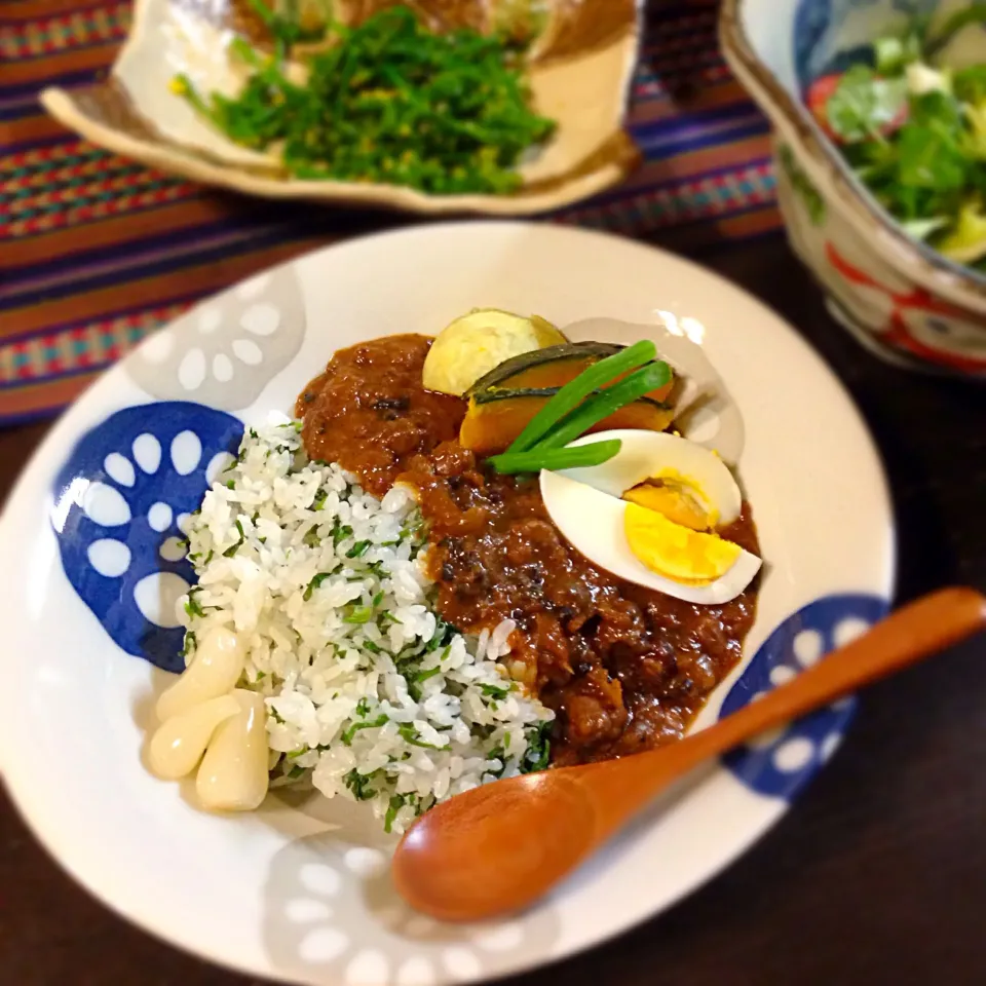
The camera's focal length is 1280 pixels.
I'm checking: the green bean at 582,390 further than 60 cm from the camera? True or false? false
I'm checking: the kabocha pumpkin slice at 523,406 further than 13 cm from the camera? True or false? true
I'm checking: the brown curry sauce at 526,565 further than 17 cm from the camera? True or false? true
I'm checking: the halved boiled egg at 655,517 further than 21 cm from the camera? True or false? true
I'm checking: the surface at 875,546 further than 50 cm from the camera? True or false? false
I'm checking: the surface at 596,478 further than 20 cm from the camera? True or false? true
